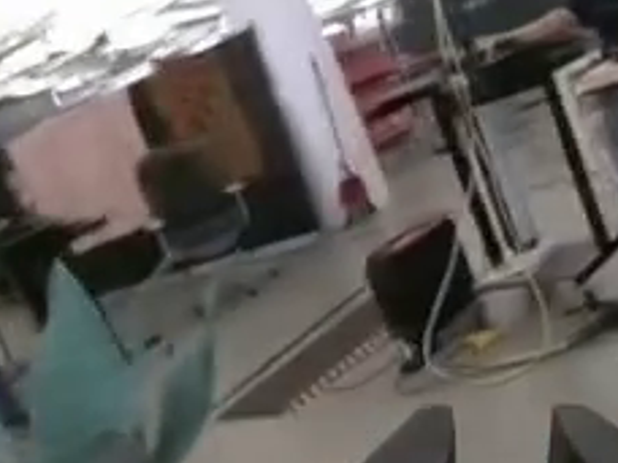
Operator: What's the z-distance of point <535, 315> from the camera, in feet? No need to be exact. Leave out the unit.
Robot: 12
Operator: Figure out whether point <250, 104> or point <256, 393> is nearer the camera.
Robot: point <256, 393>
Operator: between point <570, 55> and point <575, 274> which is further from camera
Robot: point <575, 274>
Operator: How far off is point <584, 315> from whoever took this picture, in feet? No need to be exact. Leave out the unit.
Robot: 11
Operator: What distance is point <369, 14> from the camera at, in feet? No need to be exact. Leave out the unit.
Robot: 15
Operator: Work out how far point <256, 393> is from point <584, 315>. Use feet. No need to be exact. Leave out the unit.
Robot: 5
